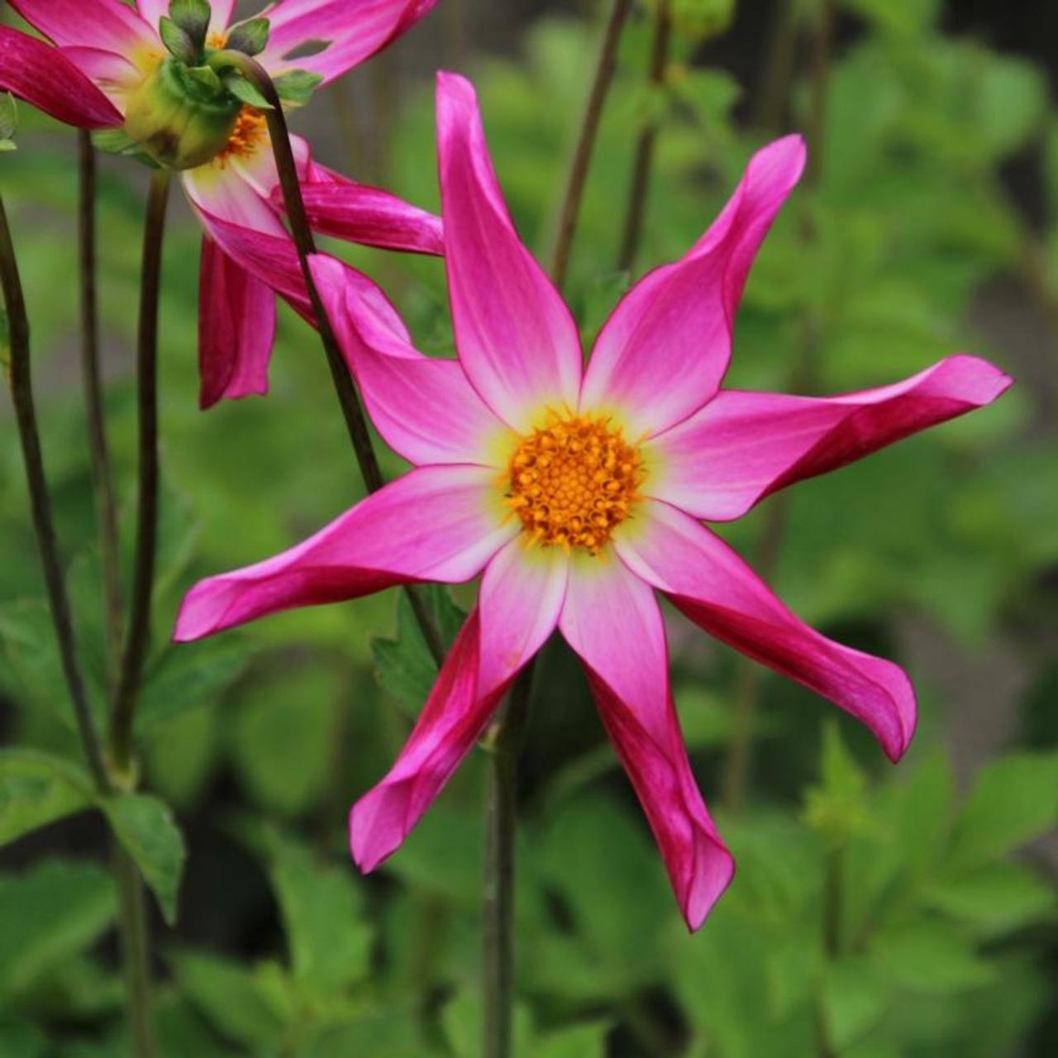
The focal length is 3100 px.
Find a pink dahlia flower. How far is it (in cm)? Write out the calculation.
Pixel: (588, 498)
Opposite edges: (468, 86), (690, 924)
Apparent size = √((690 - 468)² + (924 - 86)²) = 867 px
True size ≈ 11.0 cm
Depth = focal length × true size / apparent size = 3100 × 11.0 / 867 = 39.3 cm
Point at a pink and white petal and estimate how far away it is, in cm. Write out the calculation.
Pixel: (645, 722)
Opposite edges: (588, 556), (707, 912)
Apparent size = √((707 - 588)² + (912 - 556)²) = 375 px
True size ≈ 4.7 cm
Depth = focal length × true size / apparent size = 3100 × 4.7 / 375 = 38.9 cm
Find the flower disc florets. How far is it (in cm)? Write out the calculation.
Pixel: (574, 480)
Opposite edges: (539, 543), (608, 417)
Apparent size = √((608 - 539)² + (543 - 417)²) = 144 px
True size ≈ 1.9 cm
Depth = focal length × true size / apparent size = 3100 × 1.9 / 144 = 40.9 cm
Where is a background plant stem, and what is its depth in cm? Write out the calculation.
Pixel: (325, 327)
Opposite edges: (249, 56), (439, 665)
Apparent size = √((439 - 249)² + (665 - 56)²) = 638 px
True size ≈ 7.9 cm
Depth = focal length × true size / apparent size = 3100 × 7.9 / 638 = 38.4 cm
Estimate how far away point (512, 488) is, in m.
0.41
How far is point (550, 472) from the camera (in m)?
0.41
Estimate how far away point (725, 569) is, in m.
0.40
